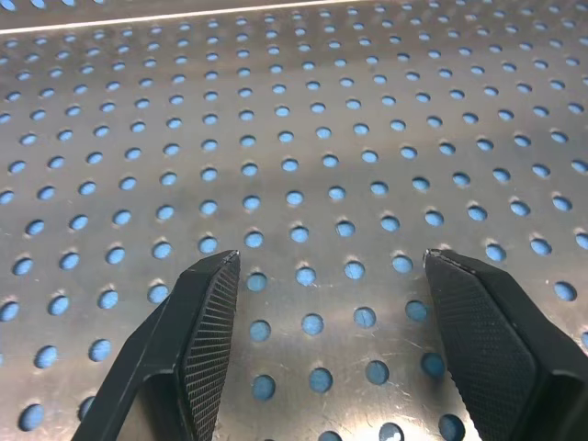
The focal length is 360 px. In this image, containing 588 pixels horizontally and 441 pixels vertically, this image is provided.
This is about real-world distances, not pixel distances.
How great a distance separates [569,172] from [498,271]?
0.300 ft

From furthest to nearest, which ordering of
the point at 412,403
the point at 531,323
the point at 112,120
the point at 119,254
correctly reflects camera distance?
the point at 112,120
the point at 119,254
the point at 412,403
the point at 531,323

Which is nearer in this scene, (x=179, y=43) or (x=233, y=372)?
(x=233, y=372)

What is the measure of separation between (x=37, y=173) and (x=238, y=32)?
0.121 meters

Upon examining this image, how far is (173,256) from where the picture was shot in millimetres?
124

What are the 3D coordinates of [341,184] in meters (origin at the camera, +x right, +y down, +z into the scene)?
(0.020, -0.013, 0.138)

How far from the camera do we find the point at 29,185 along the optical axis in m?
0.143

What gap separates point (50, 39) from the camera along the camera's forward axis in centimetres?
19.6

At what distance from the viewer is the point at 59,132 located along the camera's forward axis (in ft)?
0.521

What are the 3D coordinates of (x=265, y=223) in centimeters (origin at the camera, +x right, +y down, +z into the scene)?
(-0.8, 0.2, 12.9)

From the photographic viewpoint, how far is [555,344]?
0.199ft

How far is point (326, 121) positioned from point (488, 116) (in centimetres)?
7.0

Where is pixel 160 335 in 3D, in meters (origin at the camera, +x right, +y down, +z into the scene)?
(-0.023, 0.021, 0.064)

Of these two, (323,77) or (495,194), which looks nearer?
(495,194)

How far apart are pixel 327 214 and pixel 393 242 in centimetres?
2.5

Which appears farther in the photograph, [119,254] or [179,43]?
[179,43]

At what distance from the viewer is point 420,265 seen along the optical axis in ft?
0.392

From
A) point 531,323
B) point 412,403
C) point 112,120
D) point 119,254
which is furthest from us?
point 112,120

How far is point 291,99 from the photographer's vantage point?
0.540ft

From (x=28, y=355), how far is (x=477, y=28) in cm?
24.5

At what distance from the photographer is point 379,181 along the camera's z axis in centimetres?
13.8

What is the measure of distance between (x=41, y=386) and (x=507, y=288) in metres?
0.123

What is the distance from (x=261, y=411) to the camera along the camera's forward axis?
0.097 metres
